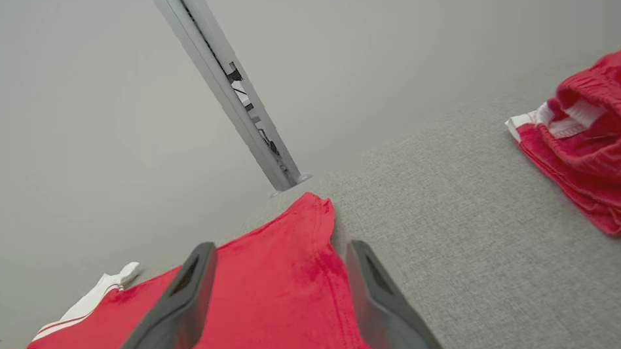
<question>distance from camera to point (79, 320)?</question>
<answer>34 centimetres</answer>
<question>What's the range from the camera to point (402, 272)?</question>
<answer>20 centimetres</answer>
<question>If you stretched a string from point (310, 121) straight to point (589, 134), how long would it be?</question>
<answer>46 centimetres</answer>
